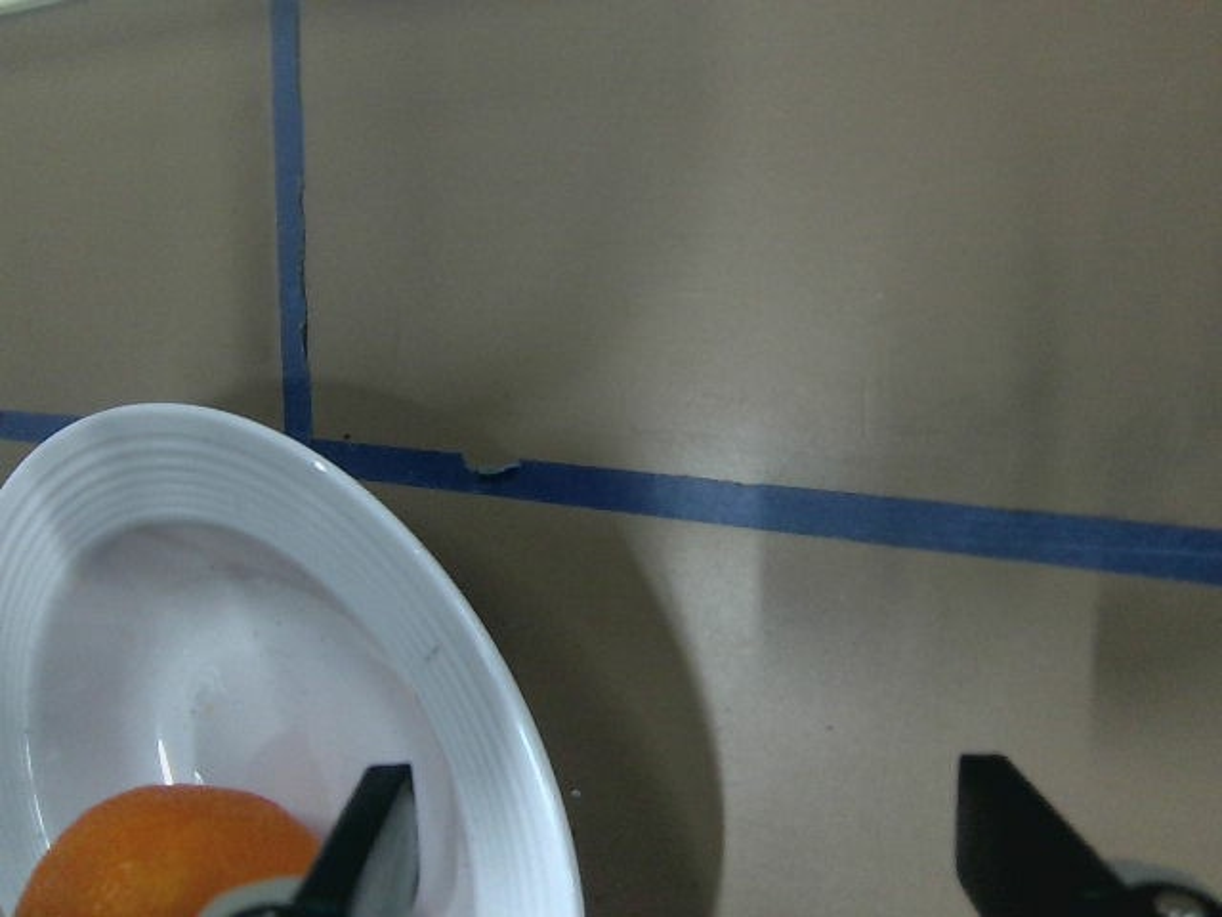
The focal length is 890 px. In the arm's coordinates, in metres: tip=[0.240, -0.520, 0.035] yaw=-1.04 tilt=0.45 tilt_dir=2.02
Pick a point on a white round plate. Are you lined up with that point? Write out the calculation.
White round plate: pixel (222, 619)
Spot straight below the gripper: (747, 706)
Gap right in the image ≈ -0.154 m
Gap up in the image ≈ 0.008 m
Image right, in the arm's axes = (cos(yaw), sin(yaw)) = (cos(-1.04), sin(-1.04)) = (0.506, -0.862)
Image up, in the arm's axes = (-sin(yaw), cos(yaw)) = (0.862, 0.506)
Move = gap right * image right + gap up * image up = -0.154 * (0.506, -0.862) + 0.008 * (0.862, 0.506) = (-0.071, 0.137) m
Target = tip + move = (0.240, -0.520) + (-0.071, 0.137) = (0.169, -0.383) m
Distance to move = sqrt((-0.071)^2 + 0.137^2) = 0.154 m
Lined up (within 0.02 m)? 0.154 >= 0.02, so no
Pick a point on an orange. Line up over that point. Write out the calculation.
Orange: pixel (155, 851)
Spot straight below the gripper: (747, 706)
Gap right in the image ≈ -0.128 m
Gap up in the image ≈ -0.034 m
Image right, in the arm's axes = (cos(yaw), sin(yaw)) = (cos(-1.04), sin(-1.04)) = (0.506, -0.862)
Image up, in the arm's axes = (-sin(yaw), cos(yaw)) = (0.862, 0.506)
Move = gap right * image right + gap up * image up = -0.128 * (0.506, -0.862) + (-0.034) * (0.862, 0.506) = (-0.094, 0.093) m
Target = tip + move = (0.240, -0.520) + (-0.094, 0.093) = (0.146, -0.427) m
Distance to move = sqrt((-0.094)^2 + 0.093^2) = 0.132 m
Lined up before the move (within 0.02 m)? 0.132 >= 0.02, so no
